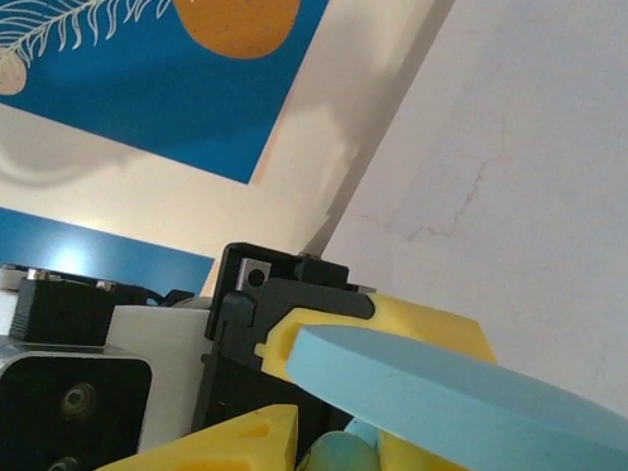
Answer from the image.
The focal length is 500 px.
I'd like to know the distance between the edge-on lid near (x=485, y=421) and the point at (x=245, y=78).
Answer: I get 62.1 centimetres.
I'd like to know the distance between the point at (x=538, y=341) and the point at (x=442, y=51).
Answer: I get 37.8 centimetres.
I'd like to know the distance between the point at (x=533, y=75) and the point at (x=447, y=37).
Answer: I get 16.5 centimetres.
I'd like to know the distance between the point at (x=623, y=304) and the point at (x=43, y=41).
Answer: I get 60.9 centimetres.
